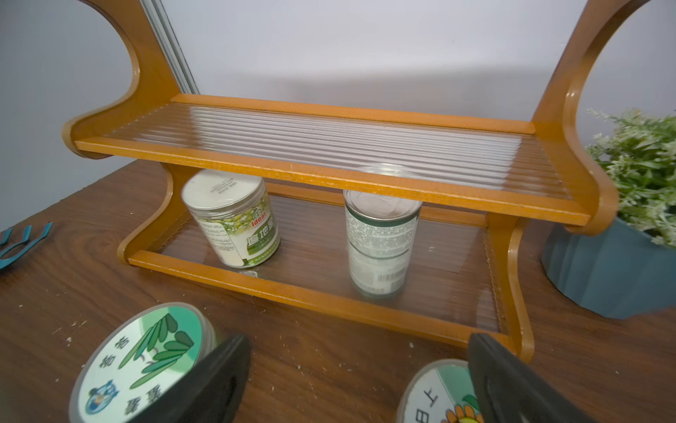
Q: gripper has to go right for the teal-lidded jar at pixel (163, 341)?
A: no
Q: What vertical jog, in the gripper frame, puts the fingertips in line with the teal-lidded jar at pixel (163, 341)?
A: down by 7.9 cm
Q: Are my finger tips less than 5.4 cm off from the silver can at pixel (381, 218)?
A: no
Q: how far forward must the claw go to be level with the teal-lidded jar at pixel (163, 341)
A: about 6.1 cm
